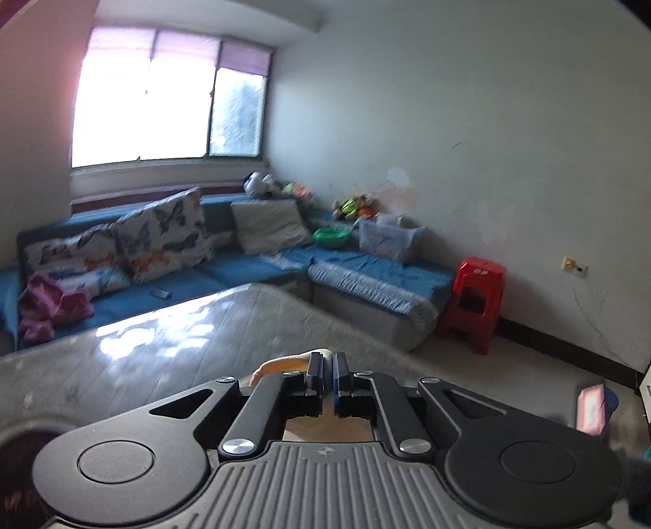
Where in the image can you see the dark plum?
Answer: not in this picture
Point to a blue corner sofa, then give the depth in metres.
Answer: column 252, row 269, 1.83 metres
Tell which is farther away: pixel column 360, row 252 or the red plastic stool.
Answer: pixel column 360, row 252
